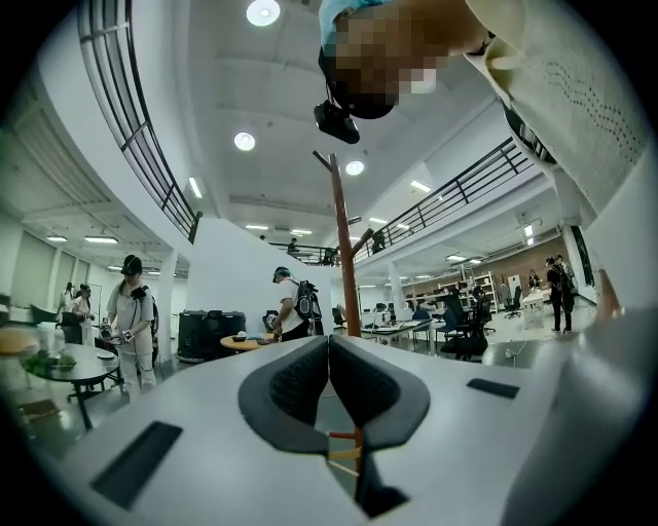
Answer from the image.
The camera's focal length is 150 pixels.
(1) Give the depth of the stand at (343, 240) relative to the camera.
Solution: I'd say 0.44 m.
(2) Can you tell how far the surface at (406, 176) is from the camera?
Solution: I'd say 5.53 m.
(3) Depth of the surface at (243, 339) from the viewer?
Solution: Roughly 1.89 m from the viewpoint.
(4) Quick one: depth of the surface at (364, 149)?
Solution: About 4.55 m from the camera.
(5) Ranking the surface at (234, 340) and the surface at (211, 186) by distance from the camera, which comes out farther?
Solution: The surface at (211, 186) lies farther out.
(6) Can you estimate how far the surface at (252, 293) is from the stand at (343, 240)?
Solution: I get 4.42 m.
